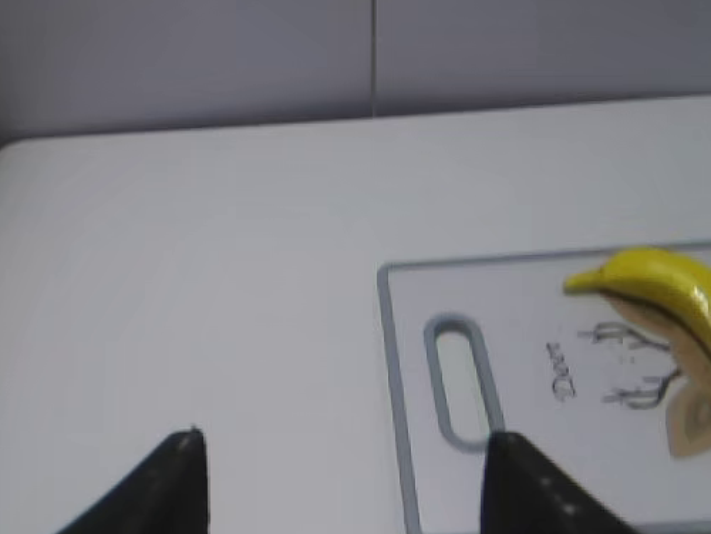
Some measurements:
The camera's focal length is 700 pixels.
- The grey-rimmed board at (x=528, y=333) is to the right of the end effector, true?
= yes
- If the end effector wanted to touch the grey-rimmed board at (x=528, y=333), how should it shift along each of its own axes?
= right 13.4 cm, then down 12.2 cm, then forward 35.0 cm
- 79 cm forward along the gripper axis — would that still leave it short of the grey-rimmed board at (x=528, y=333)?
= no
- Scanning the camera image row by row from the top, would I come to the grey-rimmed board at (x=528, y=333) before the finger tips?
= yes
